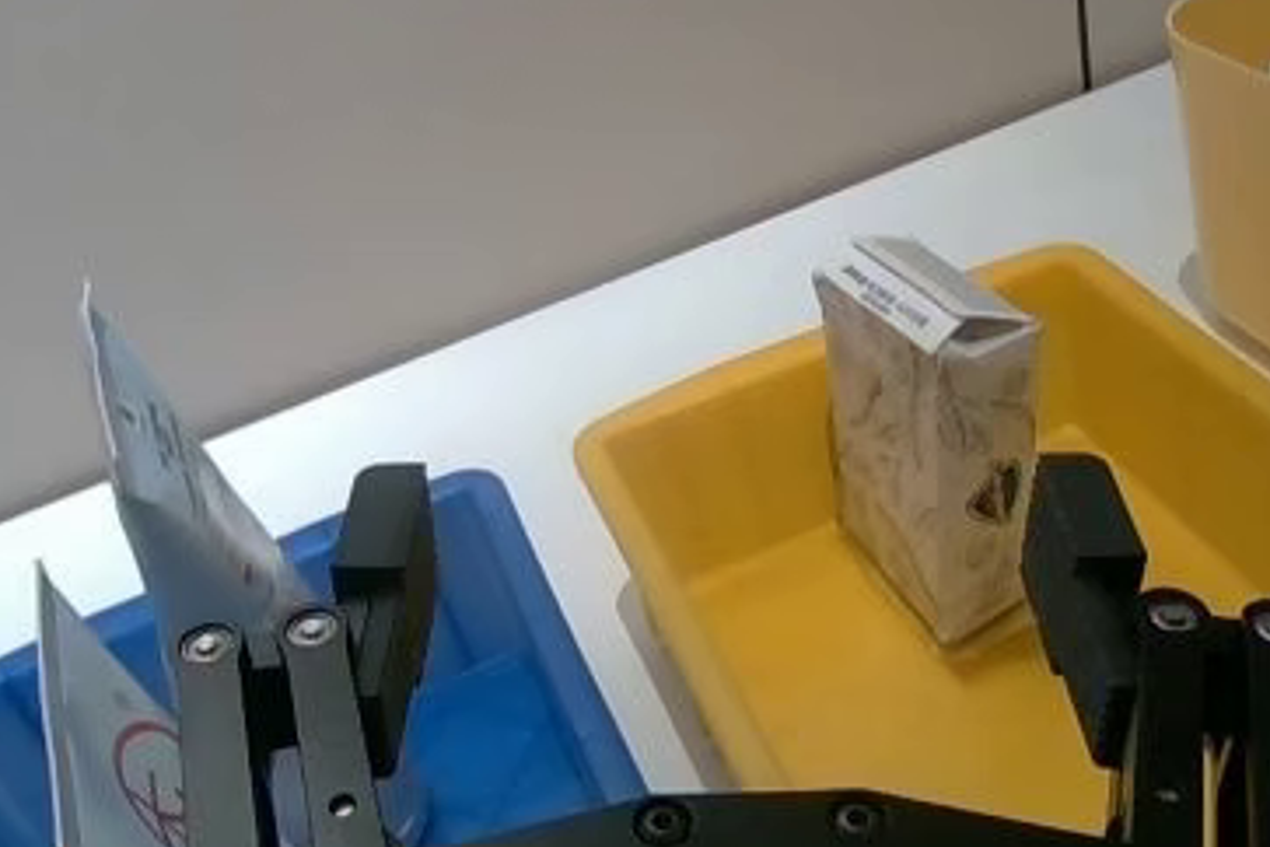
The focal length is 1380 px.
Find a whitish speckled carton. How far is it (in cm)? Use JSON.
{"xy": [935, 428], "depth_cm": 38.3}
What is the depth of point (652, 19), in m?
0.595
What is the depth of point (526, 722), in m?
0.442
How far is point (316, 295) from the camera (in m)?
0.582
